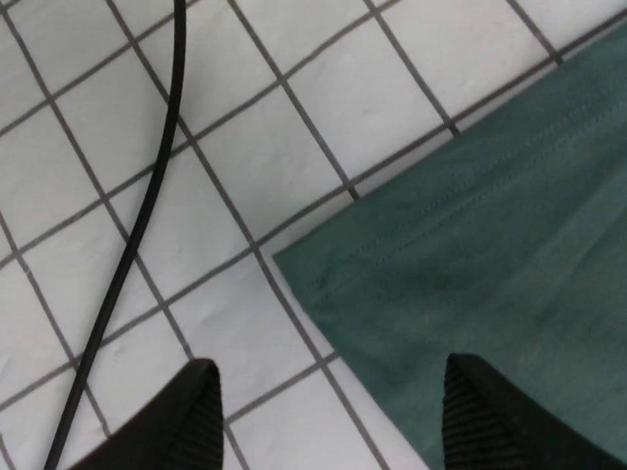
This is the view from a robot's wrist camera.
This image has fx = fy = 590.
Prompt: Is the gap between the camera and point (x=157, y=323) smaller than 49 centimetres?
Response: Yes.

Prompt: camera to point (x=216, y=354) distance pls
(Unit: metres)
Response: 0.206 metres.

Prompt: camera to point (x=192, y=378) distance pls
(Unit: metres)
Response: Maybe 0.103 metres.

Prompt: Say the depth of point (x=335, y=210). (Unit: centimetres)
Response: That's 20.5 centimetres.

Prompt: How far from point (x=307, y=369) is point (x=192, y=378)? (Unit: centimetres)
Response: Approximately 10.0 centimetres.

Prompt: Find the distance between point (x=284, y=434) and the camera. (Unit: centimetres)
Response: Roughly 19.7 centimetres from the viewpoint.

